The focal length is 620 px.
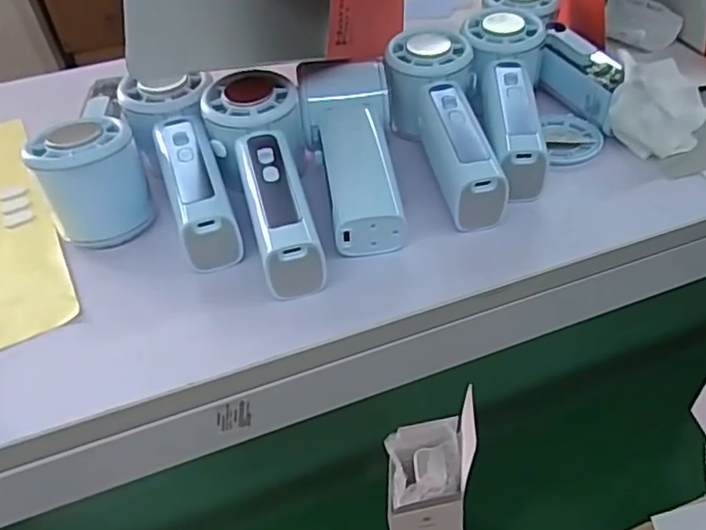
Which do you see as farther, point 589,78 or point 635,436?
point 635,436

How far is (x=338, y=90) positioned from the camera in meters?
0.403

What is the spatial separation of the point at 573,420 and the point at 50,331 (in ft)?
2.375

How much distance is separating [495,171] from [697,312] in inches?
21.81

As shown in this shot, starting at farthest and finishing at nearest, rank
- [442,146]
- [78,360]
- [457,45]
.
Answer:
[457,45] > [442,146] > [78,360]

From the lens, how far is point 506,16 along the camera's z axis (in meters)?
0.429

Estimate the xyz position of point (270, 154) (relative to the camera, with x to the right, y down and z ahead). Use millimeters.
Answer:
(-46, -62, 354)

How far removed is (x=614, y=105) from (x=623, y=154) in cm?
3.4

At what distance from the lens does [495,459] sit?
877 millimetres

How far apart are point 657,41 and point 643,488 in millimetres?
602

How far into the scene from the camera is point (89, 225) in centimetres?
37.7

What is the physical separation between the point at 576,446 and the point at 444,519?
1.163ft

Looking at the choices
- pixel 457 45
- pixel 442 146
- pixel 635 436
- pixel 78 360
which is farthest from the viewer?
pixel 635 436

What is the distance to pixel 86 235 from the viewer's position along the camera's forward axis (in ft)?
1.239

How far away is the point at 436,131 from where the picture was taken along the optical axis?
0.379 metres

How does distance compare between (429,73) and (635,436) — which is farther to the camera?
(635,436)

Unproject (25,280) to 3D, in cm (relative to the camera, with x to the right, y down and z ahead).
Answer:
(-18.3, 0.9, 36.3)

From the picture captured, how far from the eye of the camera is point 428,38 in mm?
421

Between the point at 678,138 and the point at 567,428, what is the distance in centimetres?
56.6

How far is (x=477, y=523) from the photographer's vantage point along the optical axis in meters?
0.867

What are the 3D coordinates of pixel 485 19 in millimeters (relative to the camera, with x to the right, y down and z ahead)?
(92, -170, 427)

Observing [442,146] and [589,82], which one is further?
[589,82]

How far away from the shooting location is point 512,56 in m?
0.412
